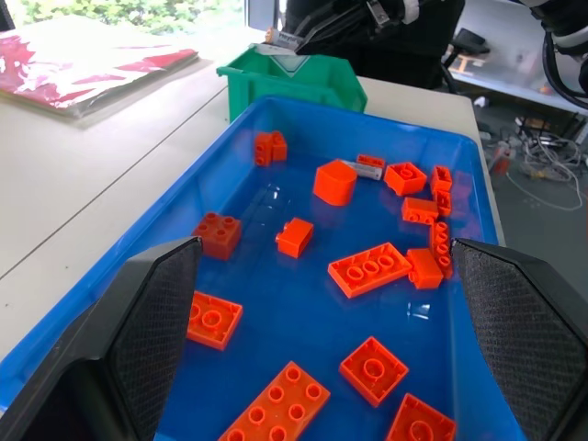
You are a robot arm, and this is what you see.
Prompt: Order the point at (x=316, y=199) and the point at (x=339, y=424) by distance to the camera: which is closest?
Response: The point at (x=339, y=424)

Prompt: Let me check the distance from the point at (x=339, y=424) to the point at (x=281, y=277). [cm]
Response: About 11.0 cm

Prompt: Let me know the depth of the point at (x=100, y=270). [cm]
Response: About 19.6 cm

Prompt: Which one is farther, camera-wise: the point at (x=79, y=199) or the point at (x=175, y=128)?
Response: The point at (x=175, y=128)

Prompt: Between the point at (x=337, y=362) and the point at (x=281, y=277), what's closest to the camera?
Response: The point at (x=337, y=362)

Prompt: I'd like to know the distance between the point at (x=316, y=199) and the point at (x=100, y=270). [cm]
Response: About 20.9 cm

